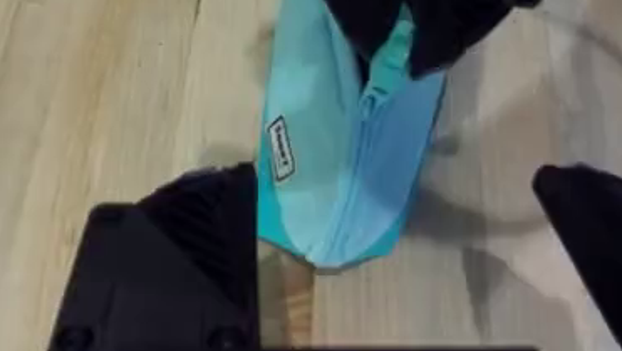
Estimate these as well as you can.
Q: Give me the depth of pixel x=433, y=46.
A: 0.243 metres.
Q: Give me the depth of pixel x=203, y=120.
A: 0.381 metres.
Q: Give me the depth of pixel x=532, y=115.
A: 0.367 metres.
Q: Give me the depth of pixel x=606, y=91.
A: 0.368 metres.
Q: Give me the depth of pixel x=530, y=93.
A: 0.371 metres.
